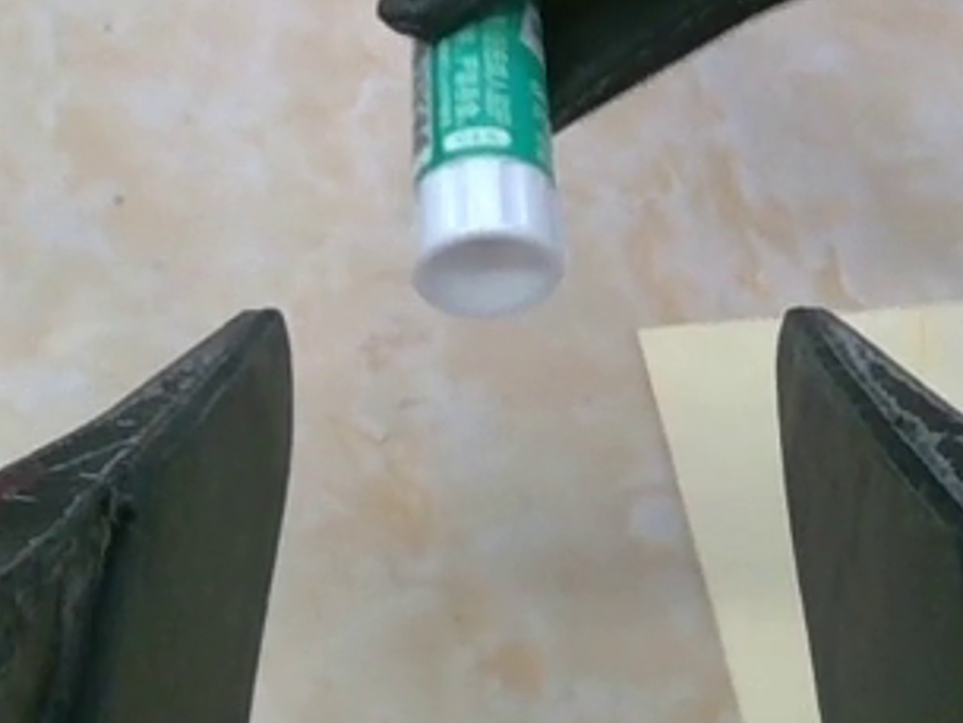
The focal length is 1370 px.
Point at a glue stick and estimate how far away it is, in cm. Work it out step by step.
Position in the image: (484, 105)
Edges: (489, 14), (489, 317)
Apparent size = 317 - 14 = 303 px
Real size ≈ 4.2 cm
Depth = focal length · real size / apparent size = 1370 · 4.2 / 303 = 19.0 cm
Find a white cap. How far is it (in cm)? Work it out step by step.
Position in the image: (490, 206)
Edges: (489, 156), (489, 317)
Apparent size = 317 - 156 = 161 px
Real size ≈ 2.1 cm
Depth = focal length · real size / apparent size = 1370 · 2.1 / 161 = 17.9 cm
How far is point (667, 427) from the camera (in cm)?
37.2
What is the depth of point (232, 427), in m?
0.117
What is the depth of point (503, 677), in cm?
32.3
